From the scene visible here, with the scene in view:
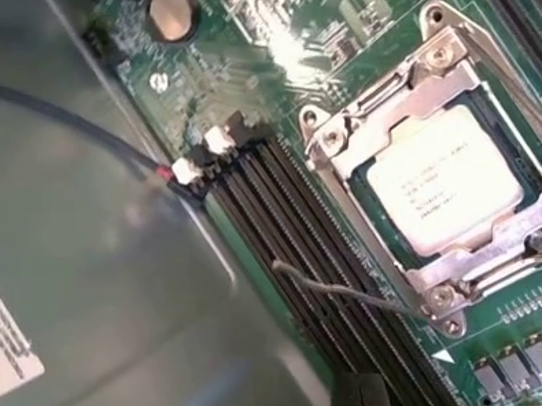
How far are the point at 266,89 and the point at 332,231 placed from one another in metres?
0.06

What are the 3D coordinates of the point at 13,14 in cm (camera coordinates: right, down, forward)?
(-9.8, -7.2, 21.9)

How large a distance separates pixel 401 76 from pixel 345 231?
0.201ft

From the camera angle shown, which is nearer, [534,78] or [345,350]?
[534,78]

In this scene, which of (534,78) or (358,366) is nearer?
(534,78)

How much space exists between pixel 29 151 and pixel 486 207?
6.01 inches

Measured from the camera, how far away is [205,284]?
0.700 ft

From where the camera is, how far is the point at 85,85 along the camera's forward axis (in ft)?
0.75

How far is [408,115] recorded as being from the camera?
0.594ft

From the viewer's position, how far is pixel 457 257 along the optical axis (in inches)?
7.10

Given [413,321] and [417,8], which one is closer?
[417,8]

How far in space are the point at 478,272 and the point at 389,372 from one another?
0.06m

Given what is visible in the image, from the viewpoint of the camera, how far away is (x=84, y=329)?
6.44 inches

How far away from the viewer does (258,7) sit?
0.21 meters

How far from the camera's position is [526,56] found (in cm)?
16.6

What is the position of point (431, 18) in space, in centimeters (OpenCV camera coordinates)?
(5.3, -6.1, 17.9)

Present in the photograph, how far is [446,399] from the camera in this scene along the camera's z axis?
19.7cm
